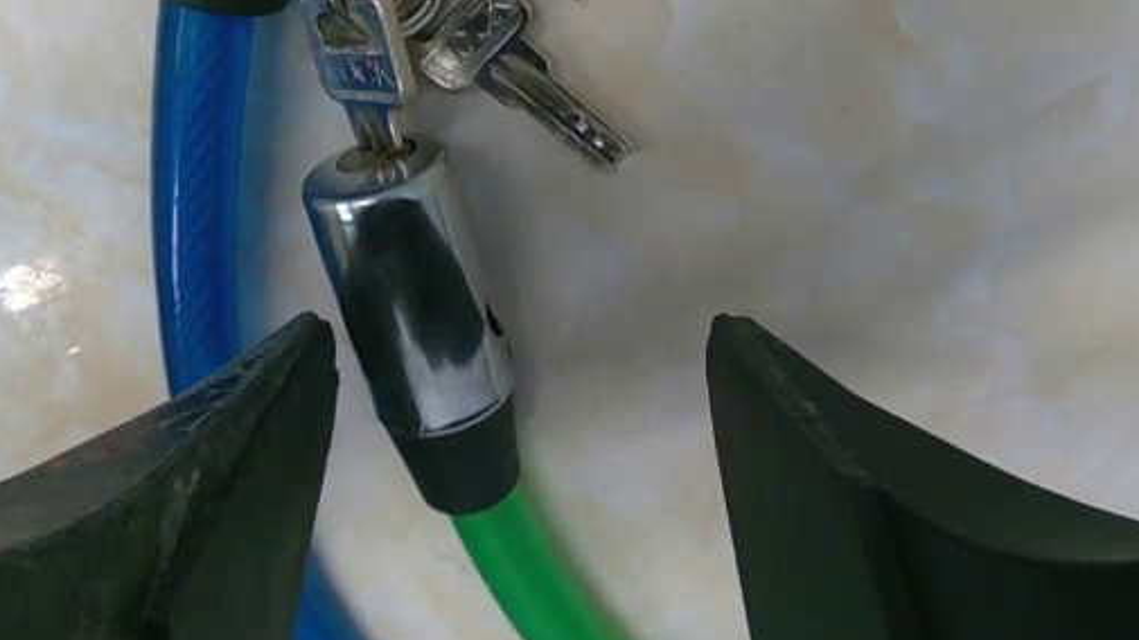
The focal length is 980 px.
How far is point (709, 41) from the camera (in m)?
0.140
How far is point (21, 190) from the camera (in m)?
0.150
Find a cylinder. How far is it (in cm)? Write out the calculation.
Pixel: (382, 201)
Edges: (355, 349), (488, 306)
Span in the image = sqrt((488 - 355)^2 + (349 - 306)^2) = 140 px
Physical span ≈ 2.0 cm
Distance from the camera = focal length * physical span / span in the image = 980 * 2.0 / 140 = 14.0 cm
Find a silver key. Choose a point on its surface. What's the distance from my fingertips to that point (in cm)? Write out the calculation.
Where the fingertips would meet: pixel (527, 337), depth ≈ 14.9 cm
Silver key: pixel (364, 59), depth ≈ 13.4 cm
Ahead = object depth - fingertip depth = 13.4 - 14.9 = -1.5 cm
Right of the fingertips ≈ -2.2 cm
Down from the fingertips ≈ -4.0 cm
Total distance = sqrt(ahead^2 + right^2 + down^2) = sqrt((-1.5)^2 + (-2.2)^2 + (-4.0)^2) = 4.8 cm
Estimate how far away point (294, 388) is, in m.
0.121
